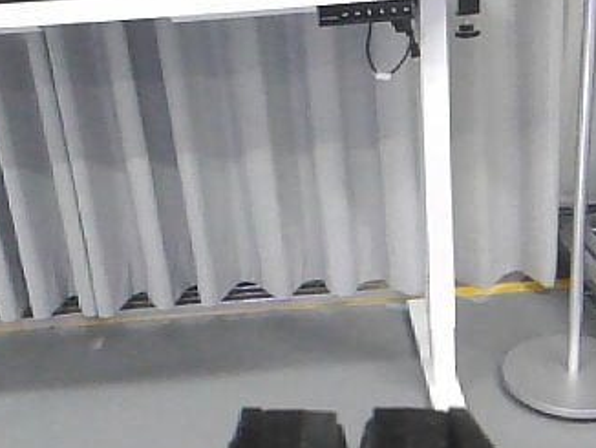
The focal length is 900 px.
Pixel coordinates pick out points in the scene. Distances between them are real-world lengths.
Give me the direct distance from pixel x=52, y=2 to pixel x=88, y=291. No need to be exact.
3ft
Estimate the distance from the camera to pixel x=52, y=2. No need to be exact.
4ft
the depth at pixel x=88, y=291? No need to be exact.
7ft
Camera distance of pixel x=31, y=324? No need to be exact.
7ft
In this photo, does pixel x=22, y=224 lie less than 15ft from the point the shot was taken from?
yes
